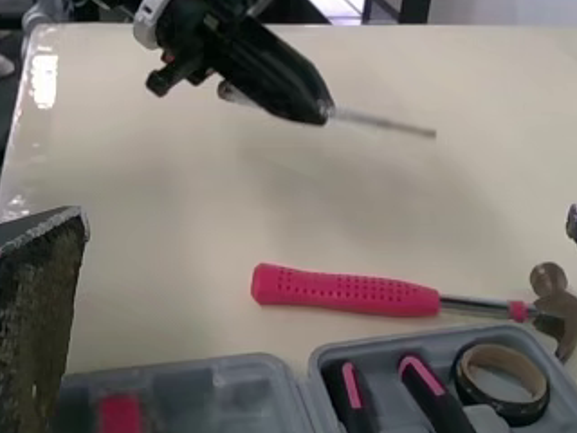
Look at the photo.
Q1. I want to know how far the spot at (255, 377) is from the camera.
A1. 31.3 centimetres

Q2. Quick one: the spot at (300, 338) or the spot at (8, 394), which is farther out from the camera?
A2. The spot at (300, 338)

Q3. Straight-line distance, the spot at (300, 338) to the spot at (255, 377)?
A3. 5.2 centimetres

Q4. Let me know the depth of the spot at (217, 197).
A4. 45.9 centimetres

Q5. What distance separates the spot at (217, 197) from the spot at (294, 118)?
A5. 8.7 centimetres

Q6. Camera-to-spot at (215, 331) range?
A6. 35.9 centimetres

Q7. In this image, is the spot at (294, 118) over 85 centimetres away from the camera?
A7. No

